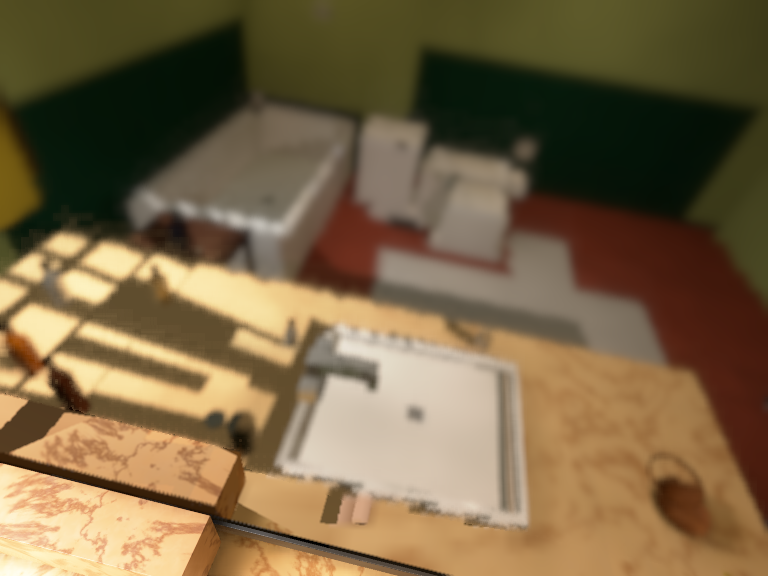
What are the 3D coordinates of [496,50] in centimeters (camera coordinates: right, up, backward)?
(8.1, 17.2, -30.2)

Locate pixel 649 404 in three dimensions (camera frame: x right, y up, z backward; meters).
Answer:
(0.329, -0.144, -0.518)

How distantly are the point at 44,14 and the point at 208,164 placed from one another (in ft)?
0.535

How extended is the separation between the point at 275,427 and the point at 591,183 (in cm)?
62.3

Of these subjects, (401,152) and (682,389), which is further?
(682,389)

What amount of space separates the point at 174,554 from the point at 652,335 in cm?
113.2

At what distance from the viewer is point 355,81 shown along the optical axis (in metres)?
0.334

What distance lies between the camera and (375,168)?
379 millimetres

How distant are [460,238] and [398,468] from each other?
1.654 feet

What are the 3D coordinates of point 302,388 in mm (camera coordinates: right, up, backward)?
(-124, -153, -636)

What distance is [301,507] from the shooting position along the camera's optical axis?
0.958m

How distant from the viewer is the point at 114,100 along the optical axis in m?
0.382

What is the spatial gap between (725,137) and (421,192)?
0.766ft

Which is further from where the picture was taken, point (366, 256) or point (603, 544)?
point (603, 544)

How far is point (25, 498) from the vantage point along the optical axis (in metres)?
1.051

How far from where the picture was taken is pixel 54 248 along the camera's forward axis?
53.0cm

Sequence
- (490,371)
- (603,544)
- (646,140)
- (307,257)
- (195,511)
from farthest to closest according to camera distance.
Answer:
(195,511)
(603,544)
(490,371)
(307,257)
(646,140)

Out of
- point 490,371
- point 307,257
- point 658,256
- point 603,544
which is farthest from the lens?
point 603,544

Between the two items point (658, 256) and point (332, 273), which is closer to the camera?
point (658, 256)

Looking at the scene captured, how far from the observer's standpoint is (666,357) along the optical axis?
46.3 centimetres

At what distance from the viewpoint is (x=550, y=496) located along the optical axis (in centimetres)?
71.4

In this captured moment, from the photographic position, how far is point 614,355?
1.559 feet

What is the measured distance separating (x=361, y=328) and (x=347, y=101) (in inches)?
10.69
